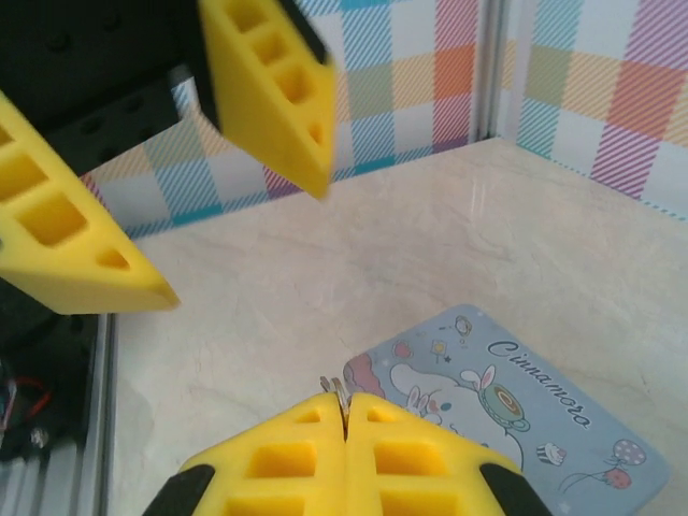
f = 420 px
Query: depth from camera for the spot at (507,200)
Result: 63.0 cm
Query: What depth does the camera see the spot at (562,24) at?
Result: 64.8 cm
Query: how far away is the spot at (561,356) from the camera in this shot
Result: 39.6 cm
